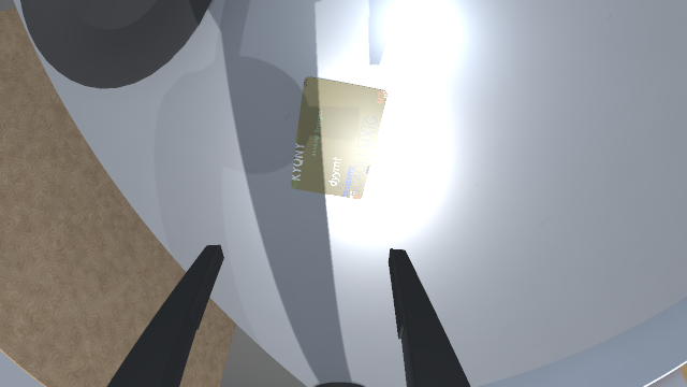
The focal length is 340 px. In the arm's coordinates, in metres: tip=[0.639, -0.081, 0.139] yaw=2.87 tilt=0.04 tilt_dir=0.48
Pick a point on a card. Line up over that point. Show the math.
Card: at (336, 137)
Spot straight below the gripper: (323, 142)
Error right in the image ≈ 0.008 m
Error up in the image ≈ 0.004 m
Image right, in the arm's axes = (cos(yaw), sin(yaw)) = (cos(2.87), sin(2.87)) = (-0.963, 0.268)
Image up, in the arm's axes = (-sin(yaw), cos(yaw)) = (-0.268, -0.963)
Move = error right * image right + error up * image up = 0.008 * (-0.963, 0.268) + 0.004 * (-0.268, -0.963) = (-0.009, -0.002) m
New position = tip + move = (0.639, -0.081) + (-0.009, -0.002) = (0.630, -0.083) m
Distance to move = sqrt((-0.009)^2 + (-0.002)^2) = 0.009 m
Lined up already (within 0.02 m)? 0.009 < 0.02, so yes
